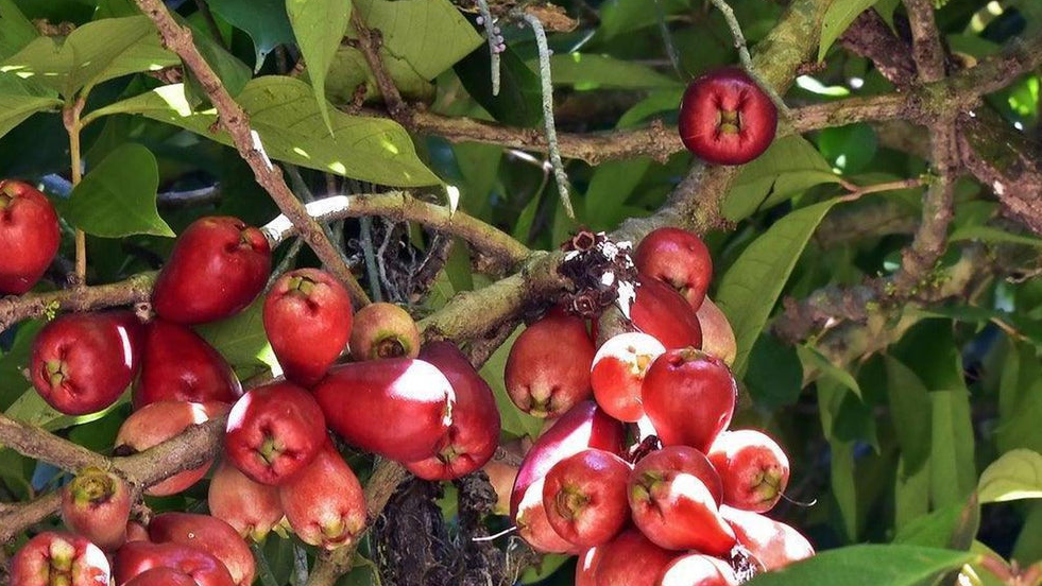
Q1. How long does the ripe rose apple fruit located at (389, 406) measure from end to end?
A1. Approximately 2.5 inches.

Q2. With the gripper opened to 3 inches, will the ripe rose apple fruit located at (389, 406) fit between the fingers? Return a boolean.
A2. True

Q3. How much distance separates the camera from the ripe rose apple fruit located at (389, 406)?
A3. Somewhere near 43.8 inches.

